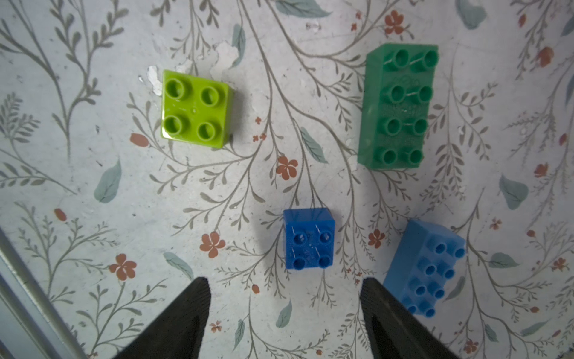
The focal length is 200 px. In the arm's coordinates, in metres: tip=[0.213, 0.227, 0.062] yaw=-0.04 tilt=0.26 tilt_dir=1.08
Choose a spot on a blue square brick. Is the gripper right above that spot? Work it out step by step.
Blue square brick: at (309, 223)
Spot straight below the gripper: (277, 231)
Error right in the picture ≈ 0.018 m
Error up in the picture ≈ 0.016 m
Picture right, in the arm's axes = (cos(yaw), sin(yaw)) = (cos(-0.04), sin(-0.04)) = (0.999, -0.040)
Picture up, in the arm's axes = (-sin(yaw), cos(yaw)) = (0.040, 0.999)
Move = error right · picture right + error up · picture up = 0.018 · (0.999, -0.040) + 0.016 · (0.040, 0.999) = (0.019, 0.015) m
Target = tip + move = (0.213, 0.227) + (0.019, 0.015) = (0.232, 0.242) m
Distance to move = √(0.019² + 0.015²) = 0.024 m
Lined up (within 0.02 m)? 0.024 ≥ 0.02, so no
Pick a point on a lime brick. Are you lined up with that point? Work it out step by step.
Lime brick: at (196, 101)
Spot straight below the gripper: (277, 231)
Error right in the picture ≈ -0.043 m
Error up in the picture ≈ 0.082 m
Picture right, in the arm's axes = (cos(yaw), sin(yaw)) = (cos(-0.04), sin(-0.04)) = (0.999, -0.040)
Picture up, in the arm's axes = (-sin(yaw), cos(yaw)) = (0.040, 0.999)
Move = error right · picture right + error up · picture up = -0.043 · (0.999, -0.040) + 0.082 · (0.040, 0.999) = (-0.040, 0.084) m
Target = tip + move = (0.213, 0.227) + (-0.040, 0.084) = (0.173, 0.311) m
Distance to move = √((-0.040)² + 0.084²) = 0.093 m
Lined up (within 0.02 m)? 0.093 ≥ 0.02, so no
